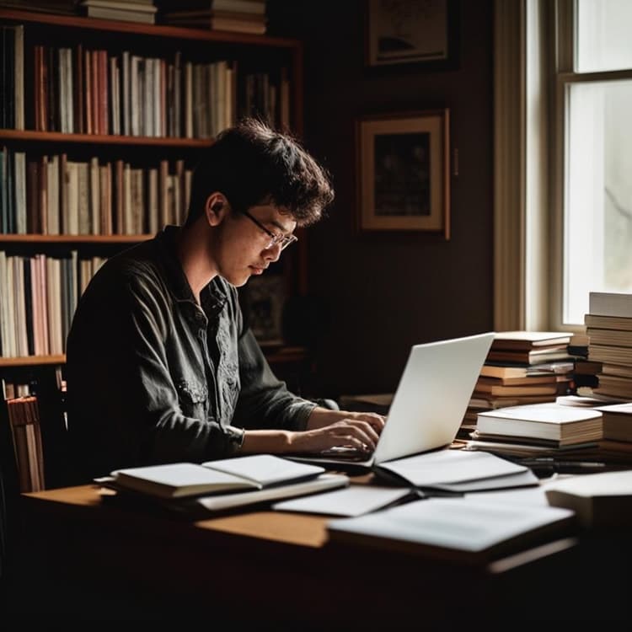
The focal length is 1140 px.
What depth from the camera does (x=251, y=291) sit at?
396cm

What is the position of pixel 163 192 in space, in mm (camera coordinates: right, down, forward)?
(-516, -417, 3838)

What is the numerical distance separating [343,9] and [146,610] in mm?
2674

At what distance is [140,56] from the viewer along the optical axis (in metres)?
3.91

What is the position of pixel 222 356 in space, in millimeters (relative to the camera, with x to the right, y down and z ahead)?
(-216, 95, 2641)

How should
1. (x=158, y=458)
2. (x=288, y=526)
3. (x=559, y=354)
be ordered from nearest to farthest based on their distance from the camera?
(x=288, y=526) < (x=158, y=458) < (x=559, y=354)

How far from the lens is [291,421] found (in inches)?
104

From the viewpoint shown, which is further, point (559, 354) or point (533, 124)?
point (533, 124)

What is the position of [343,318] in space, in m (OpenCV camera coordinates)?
(0.10, 0.01, 4.10)

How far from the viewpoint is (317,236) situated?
4.13m

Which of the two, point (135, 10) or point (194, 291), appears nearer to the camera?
point (194, 291)

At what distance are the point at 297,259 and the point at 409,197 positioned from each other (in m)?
0.50

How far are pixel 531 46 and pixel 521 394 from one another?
1.21 m

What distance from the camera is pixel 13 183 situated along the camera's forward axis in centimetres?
356

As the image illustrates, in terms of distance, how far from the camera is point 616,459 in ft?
7.45

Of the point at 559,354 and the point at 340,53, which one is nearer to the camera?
the point at 559,354

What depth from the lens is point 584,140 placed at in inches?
139

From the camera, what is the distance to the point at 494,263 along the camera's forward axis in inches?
143

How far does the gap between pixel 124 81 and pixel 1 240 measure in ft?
2.21

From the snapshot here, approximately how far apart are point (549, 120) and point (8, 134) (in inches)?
66.4

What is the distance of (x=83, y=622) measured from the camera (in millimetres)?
1936

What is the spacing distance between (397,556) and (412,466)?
544 millimetres

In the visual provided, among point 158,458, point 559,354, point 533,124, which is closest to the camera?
point 158,458
